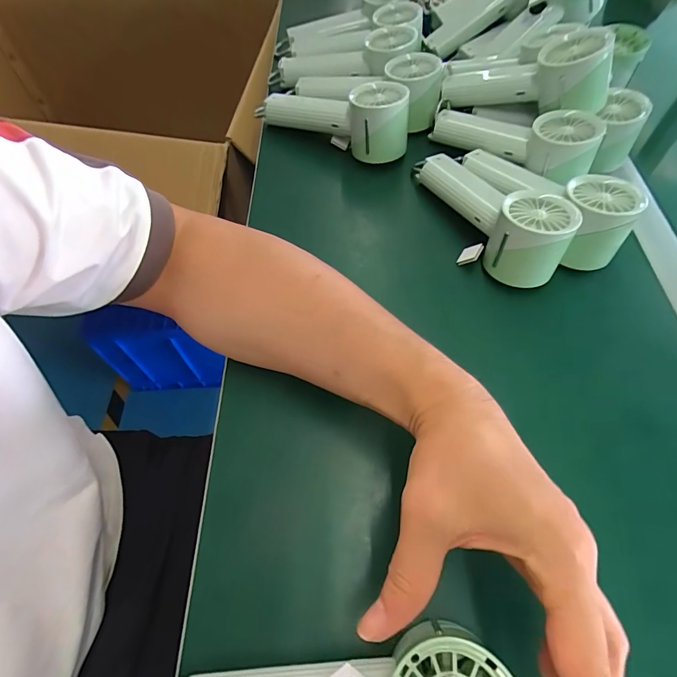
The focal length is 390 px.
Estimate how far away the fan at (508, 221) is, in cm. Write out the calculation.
Opposite edges: (414, 174), (576, 232)
Real size ≈ 16.2 cm
Size in the image = √((576 - 414)² + (232 - 174)²) = 172 px
Distance from the camera = focal length · real size / size in the image = 390 · 16.2 / 172 = 36.7 cm
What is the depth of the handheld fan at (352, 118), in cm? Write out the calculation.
Opposite edges: (254, 115), (408, 115)
Real size ≈ 17.2 cm
Size in the image = 408 - 254 = 154 px
Distance from the camera = focal length · real size / size in the image = 390 · 17.2 / 154 = 43.6 cm
